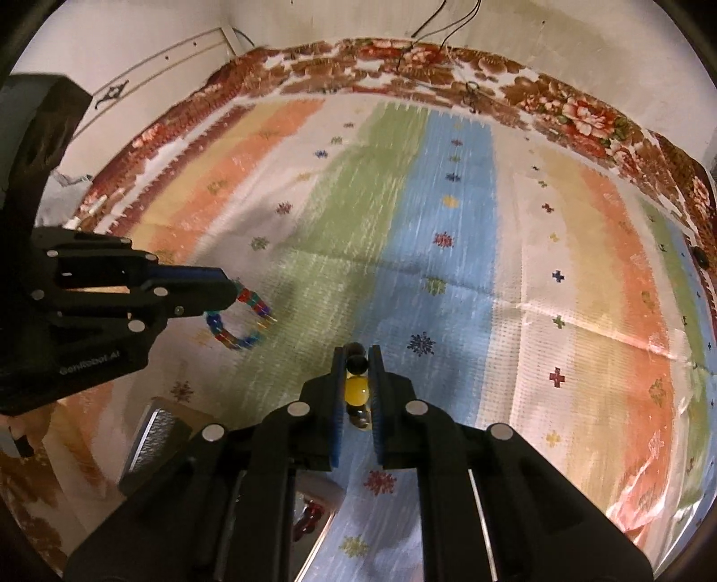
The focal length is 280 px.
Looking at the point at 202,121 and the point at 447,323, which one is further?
the point at 202,121

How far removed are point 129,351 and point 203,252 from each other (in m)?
0.247

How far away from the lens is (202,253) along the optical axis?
0.939ft

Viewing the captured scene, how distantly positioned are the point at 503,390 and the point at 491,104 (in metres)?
0.637

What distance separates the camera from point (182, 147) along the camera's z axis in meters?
0.457

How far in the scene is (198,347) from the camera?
0.227 metres

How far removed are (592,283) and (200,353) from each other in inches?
17.22

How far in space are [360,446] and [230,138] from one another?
547 millimetres

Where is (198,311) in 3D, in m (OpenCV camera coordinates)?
(-0.079, 0.011, 0.119)

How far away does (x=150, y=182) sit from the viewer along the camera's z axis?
39.8cm

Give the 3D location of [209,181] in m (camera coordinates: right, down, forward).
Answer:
(-0.232, -0.170, 0.362)

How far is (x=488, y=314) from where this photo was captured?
23.3 cm

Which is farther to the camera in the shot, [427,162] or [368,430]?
[427,162]

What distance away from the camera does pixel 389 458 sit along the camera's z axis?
0.066 meters

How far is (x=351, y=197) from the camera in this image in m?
0.318

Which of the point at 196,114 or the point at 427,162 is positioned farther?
the point at 196,114

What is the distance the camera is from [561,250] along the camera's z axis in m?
0.267
